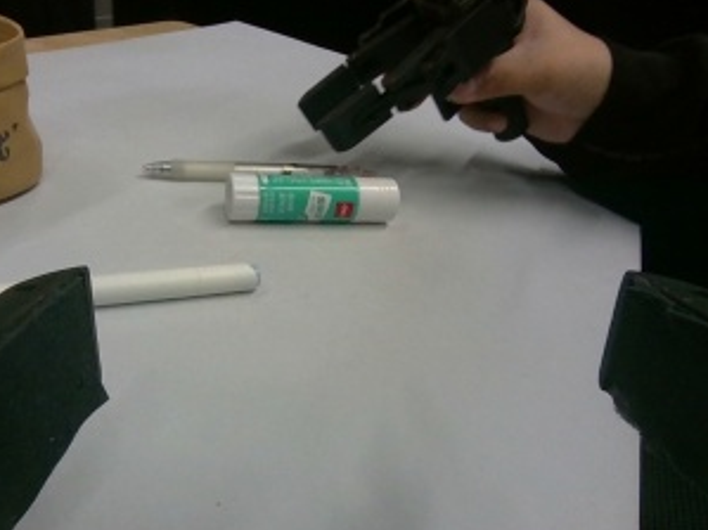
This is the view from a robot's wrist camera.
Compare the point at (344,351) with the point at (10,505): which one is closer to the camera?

point at (10,505)

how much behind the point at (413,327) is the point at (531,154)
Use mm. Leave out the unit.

226

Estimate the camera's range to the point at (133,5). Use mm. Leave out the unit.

1378

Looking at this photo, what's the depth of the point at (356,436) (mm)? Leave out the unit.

182

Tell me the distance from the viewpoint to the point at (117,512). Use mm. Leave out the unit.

140

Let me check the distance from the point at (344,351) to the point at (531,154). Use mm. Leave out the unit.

323

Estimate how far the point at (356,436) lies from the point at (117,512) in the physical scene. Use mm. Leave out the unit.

81

